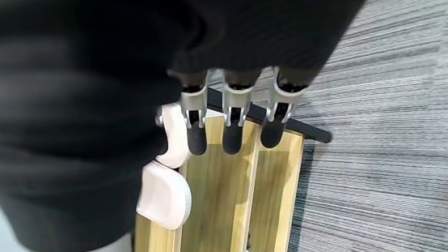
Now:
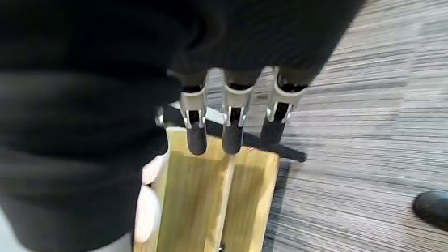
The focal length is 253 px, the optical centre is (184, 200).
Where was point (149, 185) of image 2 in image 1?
[176, 169]
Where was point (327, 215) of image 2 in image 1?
[358, 197]
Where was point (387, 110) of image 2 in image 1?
[420, 79]
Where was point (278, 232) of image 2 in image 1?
[305, 218]
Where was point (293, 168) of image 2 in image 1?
[317, 150]
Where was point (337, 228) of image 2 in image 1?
[371, 209]
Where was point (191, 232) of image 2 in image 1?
[216, 222]
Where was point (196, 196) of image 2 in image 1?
[219, 184]
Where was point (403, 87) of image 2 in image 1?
[436, 52]
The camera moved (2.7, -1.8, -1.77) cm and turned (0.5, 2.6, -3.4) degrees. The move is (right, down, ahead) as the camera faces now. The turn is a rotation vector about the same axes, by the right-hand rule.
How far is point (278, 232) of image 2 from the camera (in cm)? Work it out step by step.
In image 1: (305, 218)
Lens distortion: small
Without the rotation = (305, 218) rotated by (-0.5, -2.6, 3.4) degrees = (290, 227)
Shift in x = 290 - 278 = 12 px
Pixels from centre = 290 - 184 = 106 px
Depth = (focal length × move right - pixels from centre × move ahead) / shift = (253 × 2.7 - 106 × (-1.77)) / 12 = (683.1 - (-187.62)) / 12 = 870.72 / 12 = 72.6 cm
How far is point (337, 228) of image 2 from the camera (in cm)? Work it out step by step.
In image 1: (371, 209)
Lens distortion: small
Without the rotation = (371, 209) rotated by (-0.5, -2.6, 3.4) degrees = (353, 221)
Shift in x = 353 - 337 = 16 px
Pixels from centre = 353 - 184 = 169 px
Depth = (focal length × move right - pixels from centre × move ahead) / shift = (253 × 2.7 - 169 × (-1.77)) / 16 = (683.1 - (-299.13)) / 16 = 982.23 / 16 = 61.4 cm
